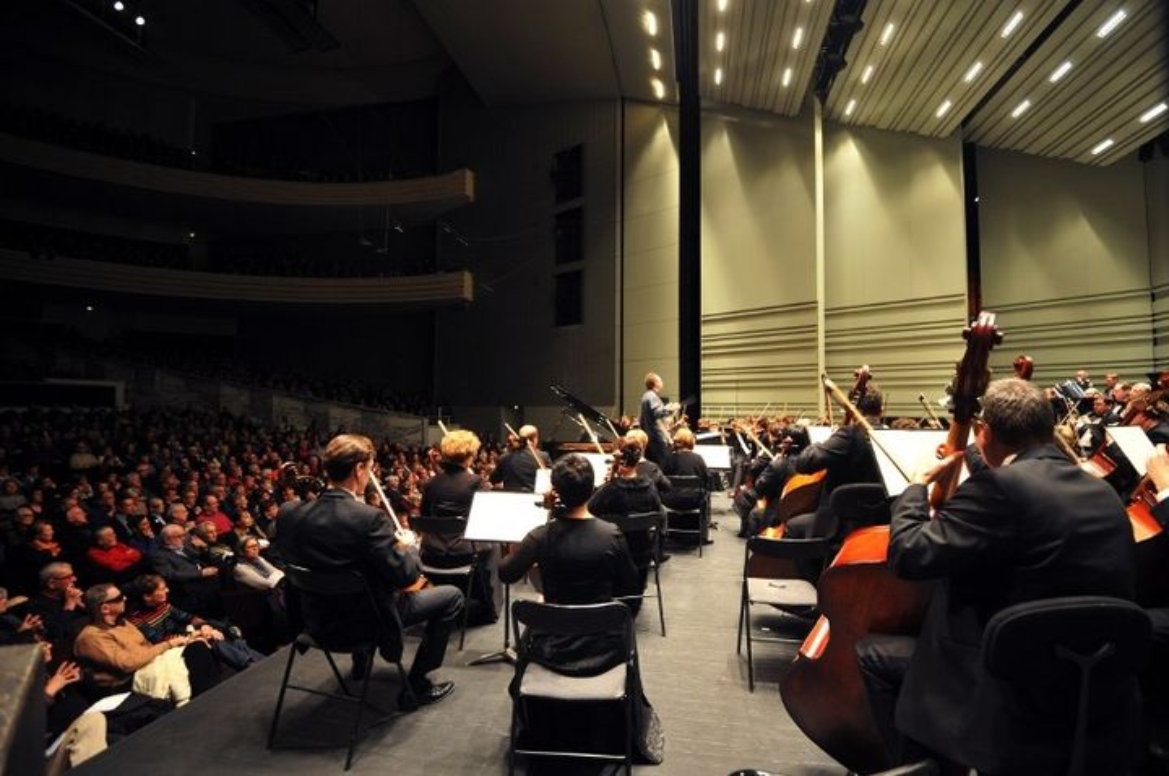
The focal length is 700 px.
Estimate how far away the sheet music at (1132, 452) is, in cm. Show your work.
Edge pixels: (1106, 427), (1147, 471)
Physical span ~ 26.8 cm
Span in the image = sqrt((1147 - 1106)**2 + (471 - 427)**2) = 60 px
Distance from the camera = focal length * physical span / span in the image = 700 * 26.8 / 60 = 312.7 cm
